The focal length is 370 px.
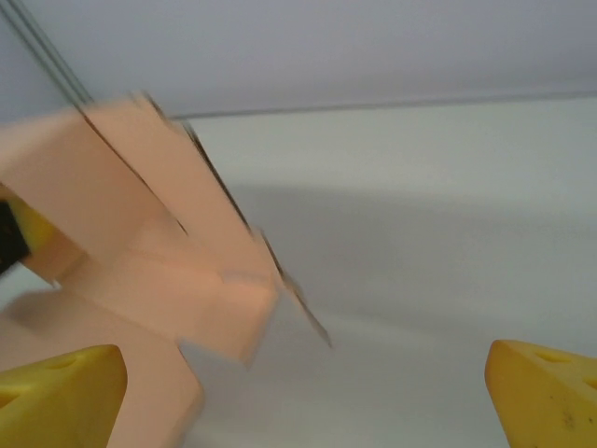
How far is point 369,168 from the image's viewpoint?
1.413ft

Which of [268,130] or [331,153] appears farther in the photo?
[268,130]

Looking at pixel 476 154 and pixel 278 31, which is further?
pixel 278 31

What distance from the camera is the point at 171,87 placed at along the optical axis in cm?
63.6

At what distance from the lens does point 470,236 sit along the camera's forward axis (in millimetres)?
325

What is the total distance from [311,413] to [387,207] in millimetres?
211

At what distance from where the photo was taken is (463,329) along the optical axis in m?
0.268

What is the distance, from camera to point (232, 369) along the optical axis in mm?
294

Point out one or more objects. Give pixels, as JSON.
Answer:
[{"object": "folded card", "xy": [149, 252]}]

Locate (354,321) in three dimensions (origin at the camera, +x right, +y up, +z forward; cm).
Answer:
(4.3, -8.0, 29.6)

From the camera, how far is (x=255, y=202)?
44.1 cm

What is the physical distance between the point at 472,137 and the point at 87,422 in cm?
44.6

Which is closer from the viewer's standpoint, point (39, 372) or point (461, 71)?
point (39, 372)

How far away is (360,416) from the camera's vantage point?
0.803 ft

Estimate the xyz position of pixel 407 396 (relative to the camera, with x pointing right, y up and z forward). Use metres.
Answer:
(0.073, -0.117, 0.246)

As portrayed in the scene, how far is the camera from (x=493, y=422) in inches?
8.78

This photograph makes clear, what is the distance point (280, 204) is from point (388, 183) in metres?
0.125

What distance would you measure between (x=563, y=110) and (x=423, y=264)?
0.274 m
